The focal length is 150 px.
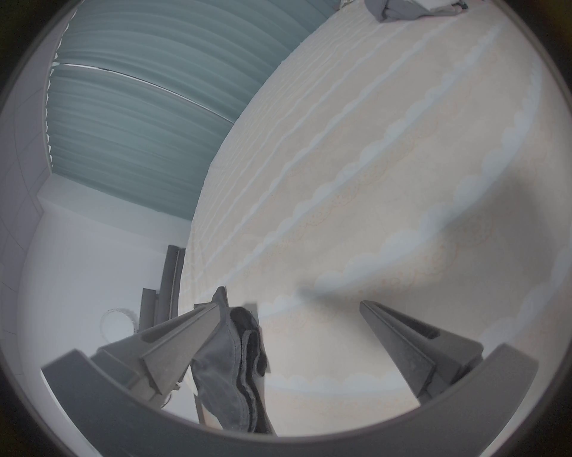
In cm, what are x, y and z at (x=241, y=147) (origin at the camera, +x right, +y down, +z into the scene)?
(-13.8, -25.5, 44.2)

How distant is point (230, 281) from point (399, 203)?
23.8 cm

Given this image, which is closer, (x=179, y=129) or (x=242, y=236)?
(x=242, y=236)

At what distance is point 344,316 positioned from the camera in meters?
0.090

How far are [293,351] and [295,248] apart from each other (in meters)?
0.091

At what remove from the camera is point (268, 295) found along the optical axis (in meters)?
0.153

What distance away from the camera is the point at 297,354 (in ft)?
0.347

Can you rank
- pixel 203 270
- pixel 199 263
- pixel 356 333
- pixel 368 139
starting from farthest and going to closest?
pixel 199 263 → pixel 203 270 → pixel 368 139 → pixel 356 333

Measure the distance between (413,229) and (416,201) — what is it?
0.058ft

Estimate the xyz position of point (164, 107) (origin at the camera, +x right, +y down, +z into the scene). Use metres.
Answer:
(-1.050, -1.048, 0.892)

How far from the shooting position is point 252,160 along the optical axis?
31.3cm

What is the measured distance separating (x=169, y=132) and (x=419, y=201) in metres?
1.783

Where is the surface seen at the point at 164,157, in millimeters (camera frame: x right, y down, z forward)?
(-1266, -743, 1264)

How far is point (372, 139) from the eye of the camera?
0.108 m

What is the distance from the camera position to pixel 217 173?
2.133 feet

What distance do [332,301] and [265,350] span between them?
0.097 m

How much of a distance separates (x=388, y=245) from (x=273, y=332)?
127mm

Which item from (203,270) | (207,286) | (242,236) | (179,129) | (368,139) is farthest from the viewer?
(179,129)

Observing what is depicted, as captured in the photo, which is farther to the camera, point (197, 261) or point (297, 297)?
point (197, 261)

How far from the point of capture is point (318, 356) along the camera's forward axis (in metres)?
0.092

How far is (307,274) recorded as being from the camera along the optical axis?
0.408 feet

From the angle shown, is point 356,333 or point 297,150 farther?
point 297,150

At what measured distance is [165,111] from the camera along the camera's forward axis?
921 mm
